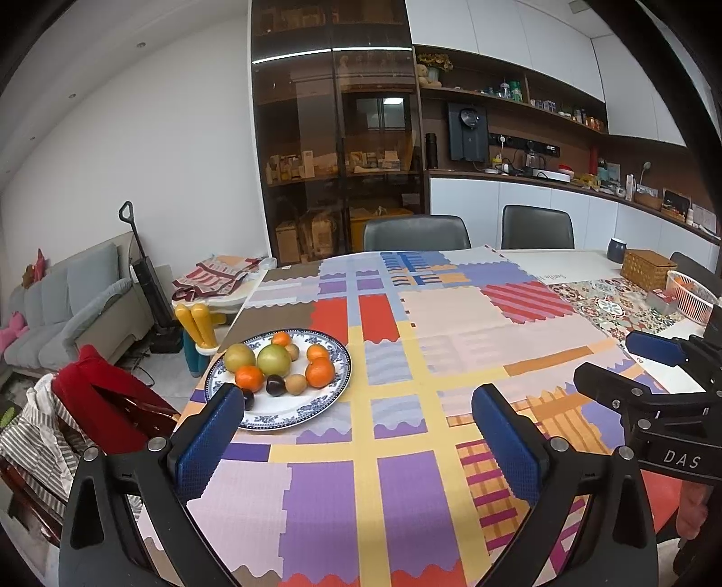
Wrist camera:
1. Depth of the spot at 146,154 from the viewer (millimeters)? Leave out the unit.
1298
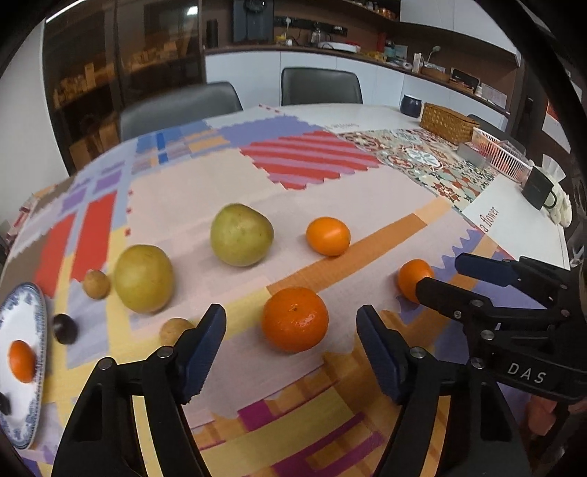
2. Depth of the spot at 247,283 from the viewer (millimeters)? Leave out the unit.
171
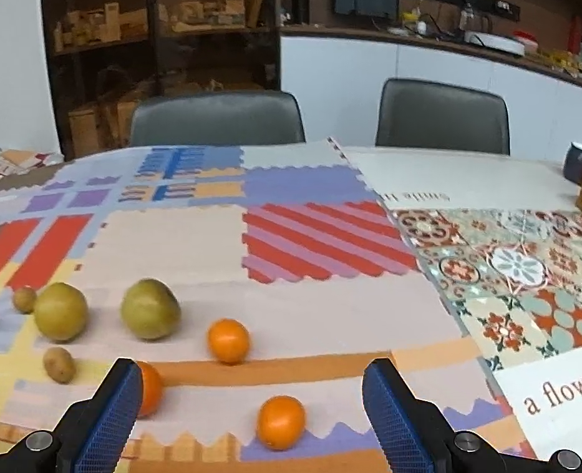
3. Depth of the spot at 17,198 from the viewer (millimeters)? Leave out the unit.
554
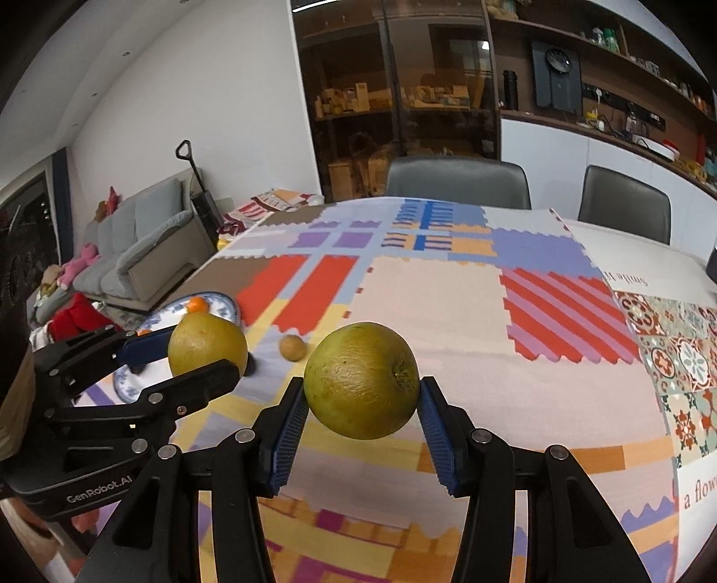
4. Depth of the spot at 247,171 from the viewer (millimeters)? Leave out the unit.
1620
